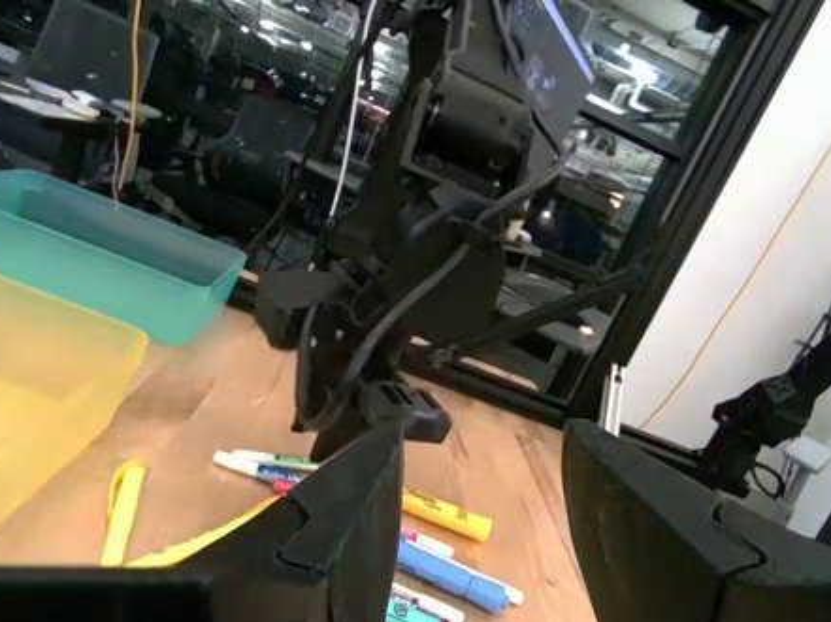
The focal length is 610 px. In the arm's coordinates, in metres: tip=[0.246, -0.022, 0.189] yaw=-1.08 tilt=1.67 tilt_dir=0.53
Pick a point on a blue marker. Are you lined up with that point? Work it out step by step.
Blue marker: at (426, 564)
Spot straight below the gripper: below the picture
Offset right in the picture ≈ 0.066 m
Offset up in the picture ≈ 0.254 m
Picture right, in the arm's axes = (cos(yaw), sin(yaw)) = (cos(-1.08), sin(-1.08)) = (0.471, -0.882)
Picture up, in the arm's axes = (-sin(yaw), cos(yaw)) = (0.882, 0.471)
Move = offset right × picture right + offset up × picture up = 0.066 × (0.471, -0.882) + 0.254 × (0.882, 0.471) = (0.255, 0.061) m
Target = tip + move = (0.246, -0.022) + (0.255, 0.061) = (0.501, 0.039) m
Distance to move = √(0.255² + 0.061²) = 0.262 m
Lined up (within 0.02 m)? 0.262 ≥ 0.02, so no
